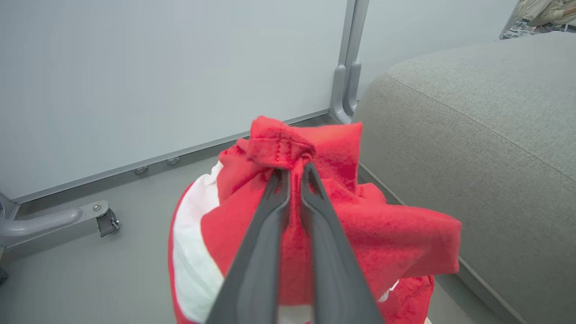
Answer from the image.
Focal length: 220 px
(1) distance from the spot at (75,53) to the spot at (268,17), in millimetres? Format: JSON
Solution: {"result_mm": 438}
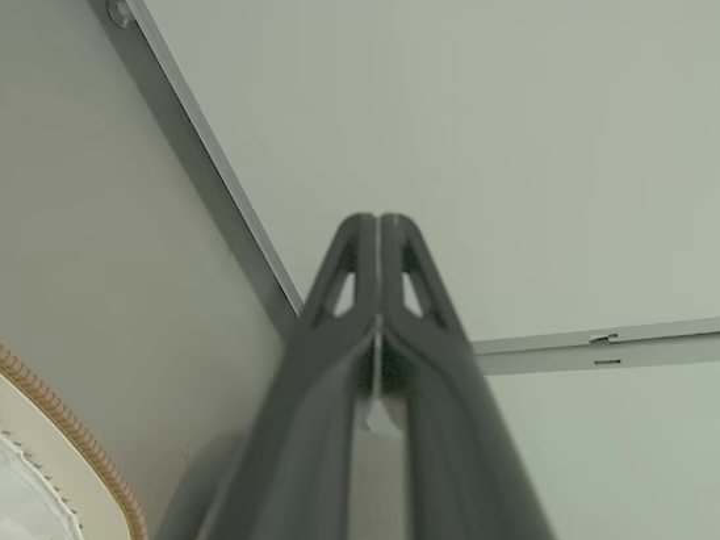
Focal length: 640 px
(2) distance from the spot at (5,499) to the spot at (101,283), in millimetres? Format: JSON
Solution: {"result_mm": 287}
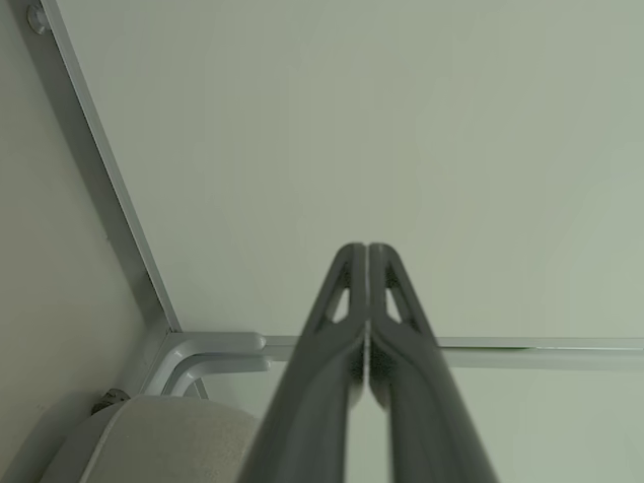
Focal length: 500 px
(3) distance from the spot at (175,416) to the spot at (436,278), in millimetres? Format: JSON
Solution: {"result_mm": 475}
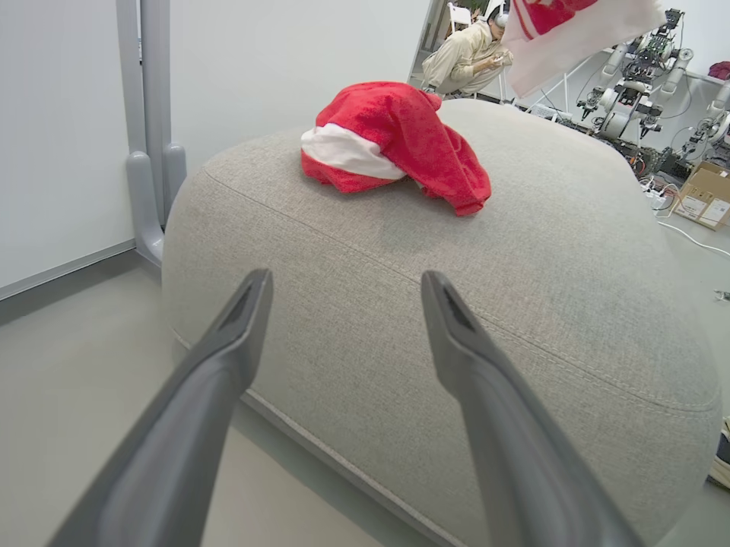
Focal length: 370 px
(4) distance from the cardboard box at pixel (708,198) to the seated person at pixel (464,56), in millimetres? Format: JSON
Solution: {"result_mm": 1687}
